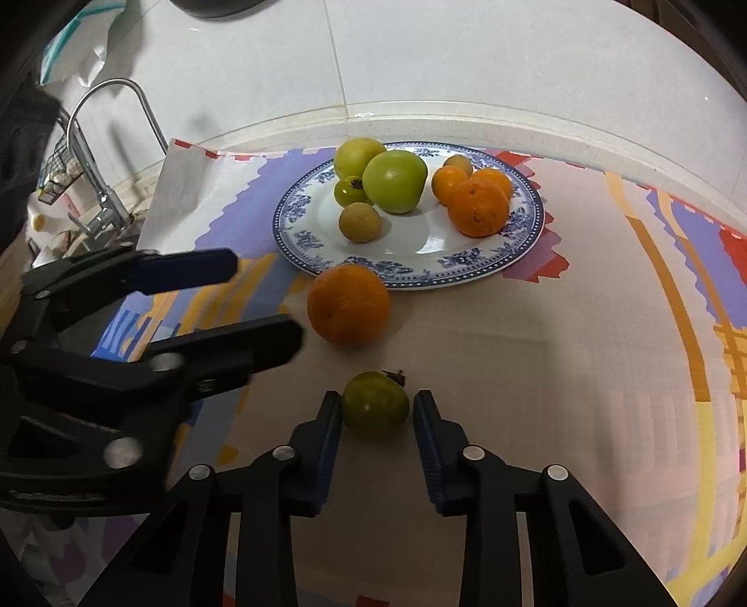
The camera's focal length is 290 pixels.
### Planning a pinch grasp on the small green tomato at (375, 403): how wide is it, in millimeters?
27 millimeters

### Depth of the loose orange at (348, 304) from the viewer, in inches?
5.0 inches

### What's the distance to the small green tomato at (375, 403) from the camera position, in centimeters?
10.7 centimeters

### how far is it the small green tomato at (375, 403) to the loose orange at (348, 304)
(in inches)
1.8 inches

